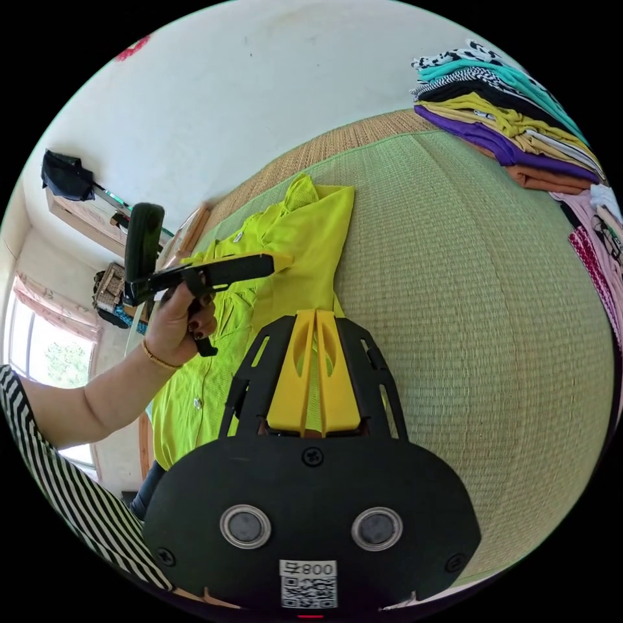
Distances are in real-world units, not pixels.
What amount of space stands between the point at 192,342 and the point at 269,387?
18.8 cm

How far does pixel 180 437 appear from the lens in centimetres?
28.0

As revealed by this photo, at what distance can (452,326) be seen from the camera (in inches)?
5.29

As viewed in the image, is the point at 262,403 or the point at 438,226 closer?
the point at 262,403

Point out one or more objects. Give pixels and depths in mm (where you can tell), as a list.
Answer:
- mat (467, 311): 129 mm
- striped sleeve (71, 487)

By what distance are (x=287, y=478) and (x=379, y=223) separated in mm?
262

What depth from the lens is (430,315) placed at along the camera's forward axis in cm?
14.9

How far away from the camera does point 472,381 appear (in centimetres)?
11.0

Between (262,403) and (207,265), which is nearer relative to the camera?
(262,403)

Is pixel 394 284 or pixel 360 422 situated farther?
pixel 394 284

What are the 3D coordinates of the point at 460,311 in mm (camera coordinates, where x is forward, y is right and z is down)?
(133, 133, -4)

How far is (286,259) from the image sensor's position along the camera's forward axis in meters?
0.22

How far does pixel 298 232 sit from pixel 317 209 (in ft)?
0.16

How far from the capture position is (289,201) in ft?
0.95

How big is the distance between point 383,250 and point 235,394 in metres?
0.21

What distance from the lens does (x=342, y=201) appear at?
0.822 feet

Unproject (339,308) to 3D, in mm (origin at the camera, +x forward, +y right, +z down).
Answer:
(198, 28, -8)

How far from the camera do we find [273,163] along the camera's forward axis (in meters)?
0.56
